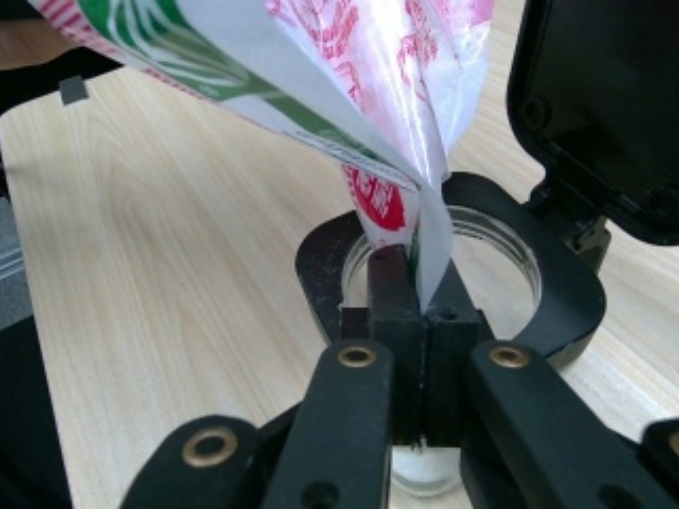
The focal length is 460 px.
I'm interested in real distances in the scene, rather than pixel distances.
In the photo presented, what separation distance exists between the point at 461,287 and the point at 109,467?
0.18 m

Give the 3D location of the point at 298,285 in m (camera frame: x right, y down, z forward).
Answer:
(-0.021, 0.016, 0.242)

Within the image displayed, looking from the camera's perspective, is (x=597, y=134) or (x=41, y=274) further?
(x=41, y=274)

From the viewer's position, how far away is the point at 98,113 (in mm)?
390

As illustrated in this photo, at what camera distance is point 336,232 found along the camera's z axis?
14.8 cm

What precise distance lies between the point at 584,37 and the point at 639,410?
0.471ft

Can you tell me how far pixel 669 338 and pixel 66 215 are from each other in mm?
347

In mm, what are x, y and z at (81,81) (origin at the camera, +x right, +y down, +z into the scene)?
(-235, -158, 433)

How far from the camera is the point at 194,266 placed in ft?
0.86

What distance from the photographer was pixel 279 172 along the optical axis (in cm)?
30.7

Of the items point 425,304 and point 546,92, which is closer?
point 425,304

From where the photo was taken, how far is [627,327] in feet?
0.65

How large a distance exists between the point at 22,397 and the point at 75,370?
14.1cm

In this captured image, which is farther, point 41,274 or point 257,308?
point 41,274

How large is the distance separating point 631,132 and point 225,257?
0.679 feet

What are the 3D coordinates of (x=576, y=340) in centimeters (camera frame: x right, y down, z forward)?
(6.0, 2.2, 11.2)

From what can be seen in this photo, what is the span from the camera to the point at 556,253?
13.0 cm

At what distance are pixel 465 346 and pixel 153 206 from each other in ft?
0.88

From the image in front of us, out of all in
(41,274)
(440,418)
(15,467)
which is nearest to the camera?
(440,418)

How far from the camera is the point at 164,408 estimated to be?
20.9 cm

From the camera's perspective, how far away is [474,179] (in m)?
0.15

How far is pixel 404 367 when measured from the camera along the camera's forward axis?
79mm

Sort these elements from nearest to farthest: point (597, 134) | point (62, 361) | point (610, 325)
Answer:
1. point (597, 134)
2. point (610, 325)
3. point (62, 361)
